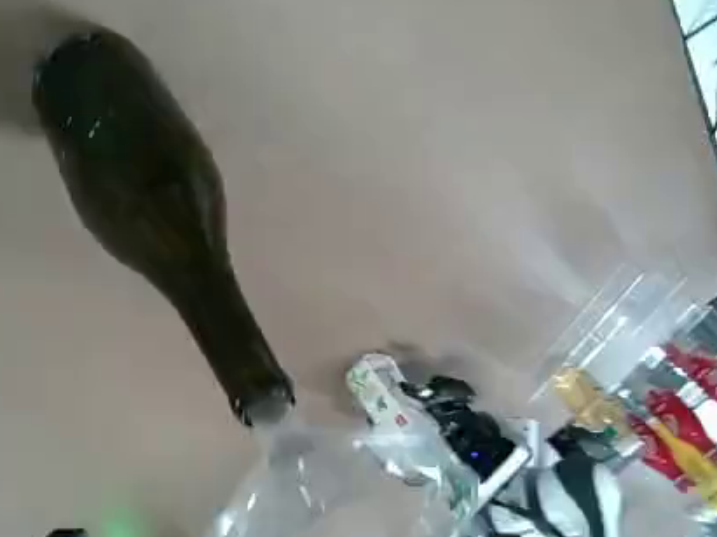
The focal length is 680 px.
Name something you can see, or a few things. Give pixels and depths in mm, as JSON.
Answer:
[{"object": "funnel", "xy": [325, 529], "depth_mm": 275}]

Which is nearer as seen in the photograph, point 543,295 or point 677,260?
point 543,295

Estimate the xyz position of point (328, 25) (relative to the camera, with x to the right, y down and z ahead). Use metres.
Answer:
(-0.023, -0.187, 0.537)

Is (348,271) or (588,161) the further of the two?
(588,161)

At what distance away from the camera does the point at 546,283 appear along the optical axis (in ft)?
3.230

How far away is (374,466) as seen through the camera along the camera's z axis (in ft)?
0.949

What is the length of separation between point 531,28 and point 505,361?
57.6 centimetres

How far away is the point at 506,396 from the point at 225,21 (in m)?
0.876

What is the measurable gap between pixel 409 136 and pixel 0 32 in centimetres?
36.1

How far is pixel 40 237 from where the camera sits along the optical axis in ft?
1.709

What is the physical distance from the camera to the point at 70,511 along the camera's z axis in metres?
0.763

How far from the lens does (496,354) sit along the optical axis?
105.6 cm

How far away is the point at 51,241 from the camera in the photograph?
52.8 centimetres

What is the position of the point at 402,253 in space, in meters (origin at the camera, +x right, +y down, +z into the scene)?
(0.048, -0.015, 0.770)

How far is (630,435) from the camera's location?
115.3 cm

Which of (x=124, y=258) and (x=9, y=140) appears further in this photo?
(x=9, y=140)

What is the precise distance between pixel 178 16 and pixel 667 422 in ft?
3.342

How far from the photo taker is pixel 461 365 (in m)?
1.021
